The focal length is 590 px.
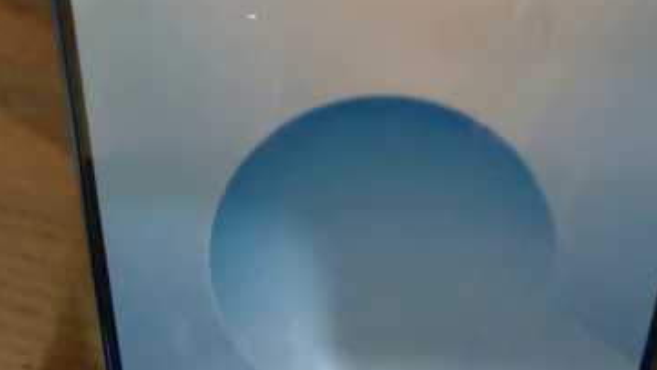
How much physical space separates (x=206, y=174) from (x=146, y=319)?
23mm

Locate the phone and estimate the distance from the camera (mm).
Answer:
[379, 268], 76 mm

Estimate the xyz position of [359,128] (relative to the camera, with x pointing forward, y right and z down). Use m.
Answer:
(0.070, 0.004, -0.007)

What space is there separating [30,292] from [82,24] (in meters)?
0.042

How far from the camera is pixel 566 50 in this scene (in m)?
0.066

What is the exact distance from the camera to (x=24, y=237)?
8.4cm

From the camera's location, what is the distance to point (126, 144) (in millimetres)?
73

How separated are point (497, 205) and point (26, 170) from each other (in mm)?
63

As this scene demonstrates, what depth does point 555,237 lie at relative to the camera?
0.073 meters

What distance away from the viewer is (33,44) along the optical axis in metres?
0.076

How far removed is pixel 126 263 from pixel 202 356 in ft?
0.055

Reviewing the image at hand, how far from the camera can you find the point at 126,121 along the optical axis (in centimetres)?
7.2

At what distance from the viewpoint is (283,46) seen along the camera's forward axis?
0.068 meters

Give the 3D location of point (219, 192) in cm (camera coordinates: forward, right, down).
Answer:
(7.4, -1.3, 0.1)

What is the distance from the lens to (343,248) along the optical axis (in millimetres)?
75
